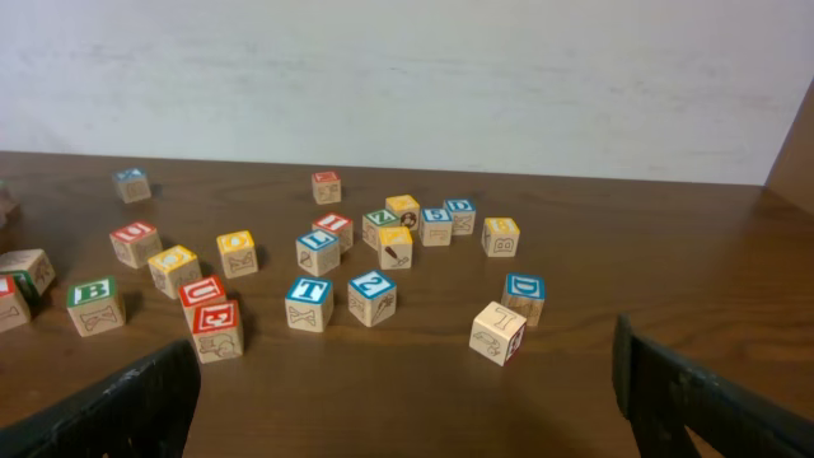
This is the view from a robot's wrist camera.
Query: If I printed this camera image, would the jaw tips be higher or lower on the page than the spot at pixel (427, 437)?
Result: higher
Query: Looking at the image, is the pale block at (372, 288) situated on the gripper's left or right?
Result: left
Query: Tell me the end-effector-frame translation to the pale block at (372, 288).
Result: left: 1.0 inches, down: 4.4 inches, forward: 8.3 inches
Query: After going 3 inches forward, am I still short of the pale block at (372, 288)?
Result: yes
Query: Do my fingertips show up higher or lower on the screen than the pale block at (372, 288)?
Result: lower
